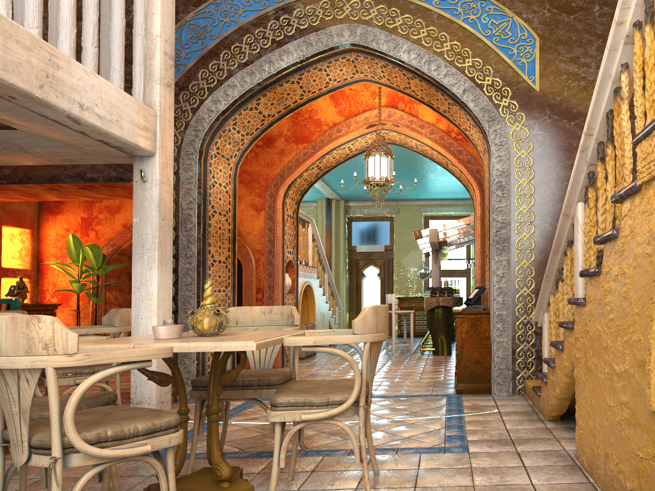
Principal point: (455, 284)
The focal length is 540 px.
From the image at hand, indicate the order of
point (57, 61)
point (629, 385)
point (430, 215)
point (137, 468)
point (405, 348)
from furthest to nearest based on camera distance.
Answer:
point (430, 215) > point (405, 348) > point (137, 468) > point (57, 61) > point (629, 385)

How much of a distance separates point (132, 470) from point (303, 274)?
7.67 m

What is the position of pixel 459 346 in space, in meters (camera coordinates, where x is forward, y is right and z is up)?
(6.84, 0.02, -0.77)

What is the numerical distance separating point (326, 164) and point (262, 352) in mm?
6912

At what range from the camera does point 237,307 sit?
14.5ft

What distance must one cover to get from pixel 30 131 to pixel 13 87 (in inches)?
46.6

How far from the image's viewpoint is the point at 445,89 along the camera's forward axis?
683 cm

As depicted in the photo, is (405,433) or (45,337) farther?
(405,433)

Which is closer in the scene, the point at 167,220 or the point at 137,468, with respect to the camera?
the point at 137,468

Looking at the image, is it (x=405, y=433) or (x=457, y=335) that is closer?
(x=405, y=433)

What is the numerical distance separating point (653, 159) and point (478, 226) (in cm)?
755

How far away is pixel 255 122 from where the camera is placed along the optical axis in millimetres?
7469

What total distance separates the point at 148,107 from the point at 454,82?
137 inches

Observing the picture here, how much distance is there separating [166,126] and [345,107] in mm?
5415

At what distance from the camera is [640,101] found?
9.49 feet

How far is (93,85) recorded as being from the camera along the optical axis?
3.81 meters

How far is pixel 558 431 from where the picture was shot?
4.85 meters

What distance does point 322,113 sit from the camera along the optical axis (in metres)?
9.87

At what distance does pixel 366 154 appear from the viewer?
895 centimetres

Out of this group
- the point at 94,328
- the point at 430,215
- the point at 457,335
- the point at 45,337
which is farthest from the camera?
the point at 430,215

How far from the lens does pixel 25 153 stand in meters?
4.47

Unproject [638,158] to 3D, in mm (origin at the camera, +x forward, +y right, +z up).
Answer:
(2634, 856, 611)

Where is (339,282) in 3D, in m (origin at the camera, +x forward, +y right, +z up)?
(17.36, -3.79, 0.05)
